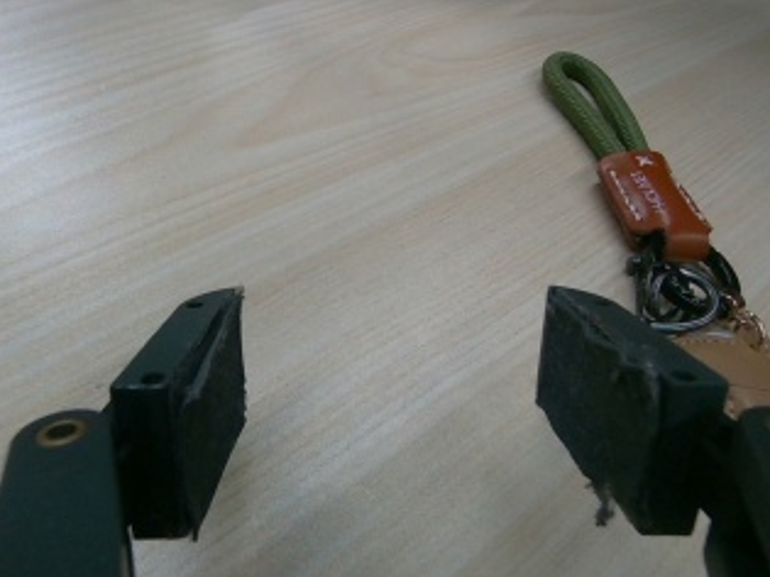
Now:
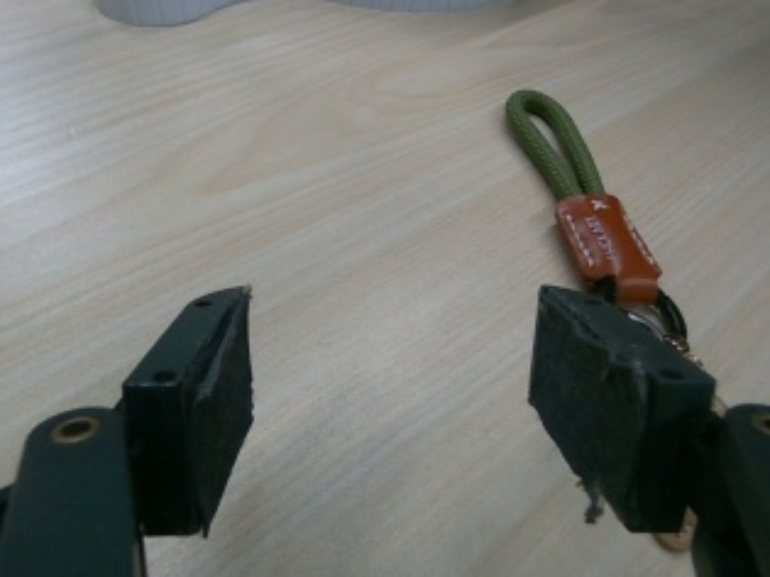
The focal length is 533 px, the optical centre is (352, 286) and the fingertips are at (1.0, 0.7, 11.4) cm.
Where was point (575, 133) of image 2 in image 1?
[616, 94]
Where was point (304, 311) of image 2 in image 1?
[340, 261]
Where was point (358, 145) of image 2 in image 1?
[392, 104]
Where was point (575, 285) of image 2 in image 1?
[619, 244]
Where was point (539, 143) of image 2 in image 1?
[578, 103]
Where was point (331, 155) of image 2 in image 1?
[365, 112]
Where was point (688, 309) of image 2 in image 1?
[741, 266]
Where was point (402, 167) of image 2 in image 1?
[438, 125]
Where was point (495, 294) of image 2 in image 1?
[535, 249]
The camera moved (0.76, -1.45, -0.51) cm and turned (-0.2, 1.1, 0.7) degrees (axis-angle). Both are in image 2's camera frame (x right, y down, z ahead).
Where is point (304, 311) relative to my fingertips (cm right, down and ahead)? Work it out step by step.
In image 1: (340, 261)
Lens distortion: small
With the camera's turn undone = (340, 261) rotated by (0.2, -1.1, -0.7) degrees = (329, 259)
Parallax in y = 259 - 311 = -52 px
Pixels from centre = 259 - 286 = -27 px
Depth = (focal length * move down - pixels from centre * move ahead) / parallax = (533 * (-1.45) - (-27) * (-0.51)) / (-52) = (-772.85 - 13.77) / (-52) = -786.62 / (-52) = 15.1 cm
Right of the camera = (x - centre x) * depth / focal length = (304 - 352) * 15.1 / 533 = -1.4 cm
Down from the camera = (y - centre y) * depth / focal length = (311 - 286) * 15.1 / 533 = 0.7 cm
Offset = (right, down, depth) - fingertips = (-1.4, 0.7, 15.1) - (1.0, 0.7, 11.4) = (-2.4, 0.0, 3.7) cm
Would the fingertips close on that exact spot? no
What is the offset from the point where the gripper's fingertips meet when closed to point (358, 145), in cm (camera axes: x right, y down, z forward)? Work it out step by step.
In image 1: (392, 104)
Lens distortion: small
With the camera's turn undone = (392, 104) rotated by (0.2, -1.1, -0.7) degrees = (380, 102)
Parallax in y = 102 - 145 = -43 px
Pixels from centre = 102 - 286 = -184 px
Depth = (focal length * move down - pixels from centre * move ahead) / parallax = (533 * (-1.45) - (-184) * (-0.51)) / (-43) = (-772.85 - 93.84) / (-43) = -866.69 / (-43) = 20.2 cm
Right of the camera = (x - centre x) * depth / focal length = (358 - 352) * 20.2 / 533 = 0.2 cm
Down from the camera = (y - centre y) * depth / focal length = (145 - 286) * 20.2 / 533 = -5.3 cm
Offset = (right, down, depth) - fingertips = (0.2, -5.3, 20.2) - (1.0, 0.7, 11.4) = (-0.8, -6.0, 8.8) cm
Would the fingertips close on that exact spot? no
